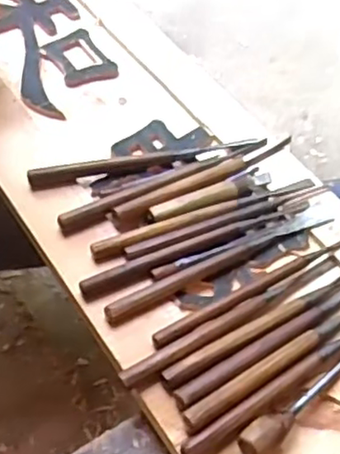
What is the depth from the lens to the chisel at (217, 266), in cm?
65.2
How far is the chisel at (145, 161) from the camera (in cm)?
74.4
